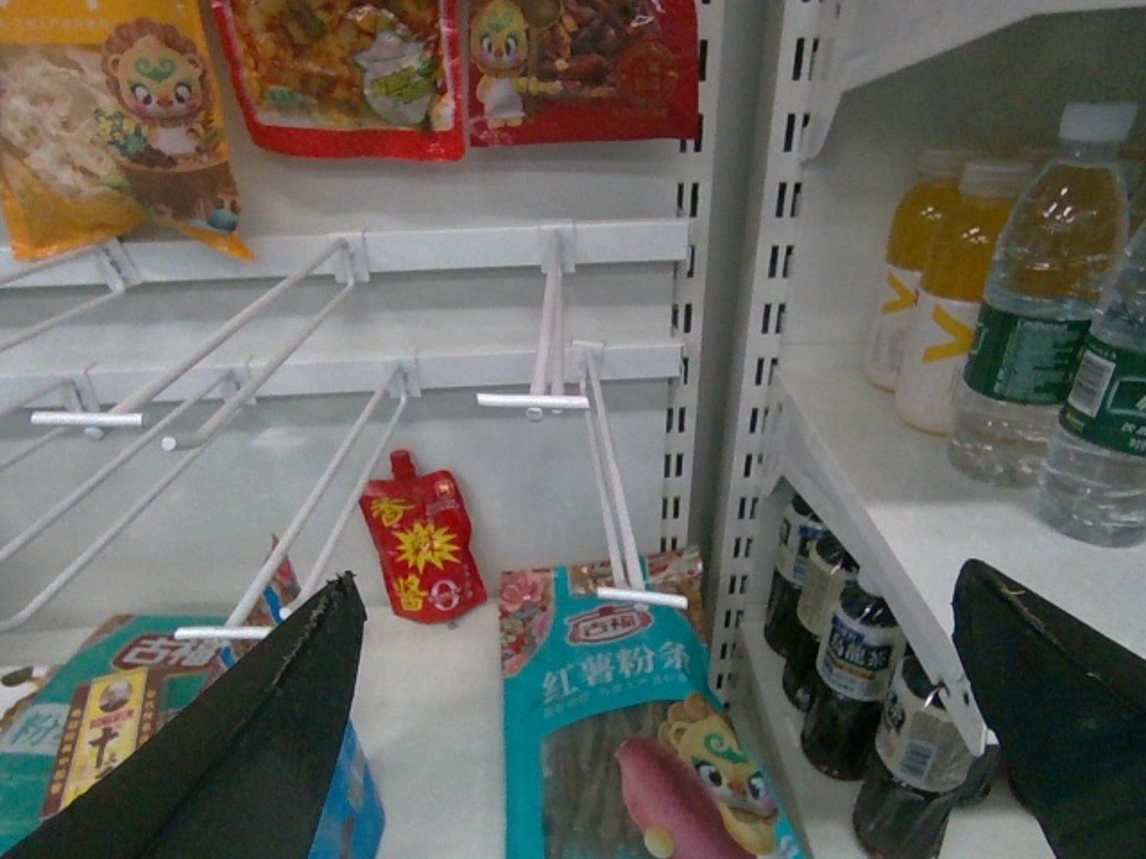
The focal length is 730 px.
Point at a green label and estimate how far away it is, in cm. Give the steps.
Pixel: (1021, 362)
Opposite edges: (1017, 403), (1031, 318)
Apparent size = √((1031 - 1017)² + (403 - 318)²) = 86 px
Real size ≈ 5.1 cm
Distance from the camera = focal length · real size / apparent size = 730 · 5.1 / 86 = 43.3 cm
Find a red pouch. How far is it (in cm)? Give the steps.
Pixel: (416, 514)
Opposite edges: (377, 549), (470, 521)
Apparent size = √((470 - 377)² + (549 - 521)²) = 97 px
Real size ≈ 9.0 cm
Distance from the camera = focal length · real size / apparent size = 730 · 9.0 / 97 = 67.7 cm
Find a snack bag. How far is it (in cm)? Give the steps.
Pixel: (341, 79)
Opposite edges: (233, 80), (459, 80)
Apparent size = 459 - 233 = 226 px
Real size ≈ 14.1 cm
Distance from the camera = focal length · real size / apparent size = 730 · 14.1 / 226 = 45.5 cm
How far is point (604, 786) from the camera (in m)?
0.50
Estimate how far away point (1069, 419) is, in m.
0.40
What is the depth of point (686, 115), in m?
0.46
